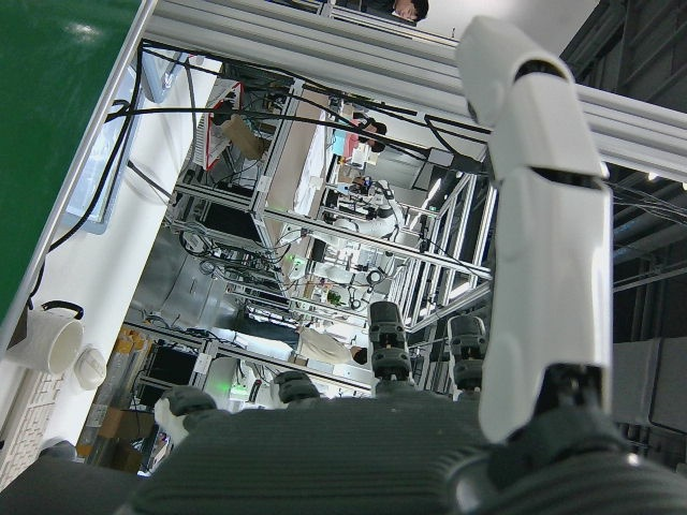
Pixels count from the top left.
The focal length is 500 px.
Check which of the point at (392,71) and the point at (237,462) is farther from the camera. Return JSON.
Answer:
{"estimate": "point at (392,71)"}
What's the range from the camera to the point at (173,96)? [centimeters] Return JSON.
Answer:
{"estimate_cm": 105.1}
is the point at (184,77) more distant from the lens than the point at (24,152)
Return JSON.
Answer:
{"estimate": true}
Which of the point at (244,461) and the point at (123,45) is at the greater distance from the camera? Return JSON.
Answer:
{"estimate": "point at (123,45)"}
